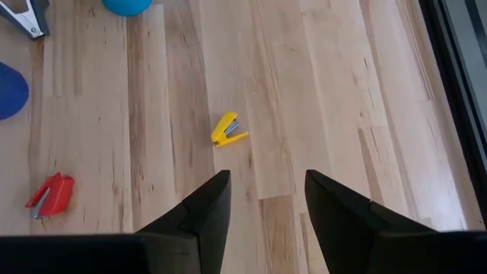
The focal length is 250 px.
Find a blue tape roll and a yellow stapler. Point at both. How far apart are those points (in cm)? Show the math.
Blue tape roll: pixel (14, 87), depth: about 24.7 cm
Yellow stapler: pixel (227, 125), depth: about 26.8 cm
Offset in the image plane: about 21.8 cm
Depth offset = 26.8 - 24.7 = 2.1 cm
Straight-line distance = sqrt(offset in the image plane^2 + depth offset^2) = sqrt(21.8^2 + 2.1^2) = 21.9 cm
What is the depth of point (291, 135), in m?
0.293
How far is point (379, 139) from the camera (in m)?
0.307
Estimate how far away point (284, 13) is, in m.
0.326
